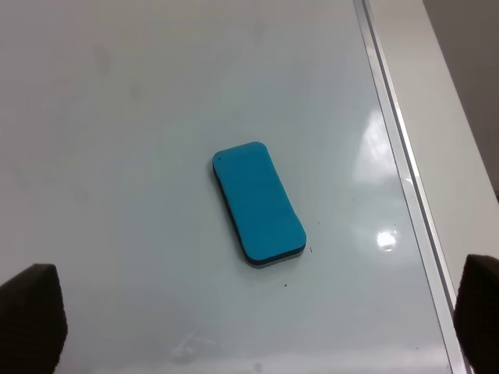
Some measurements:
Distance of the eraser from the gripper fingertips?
26.7 centimeters.
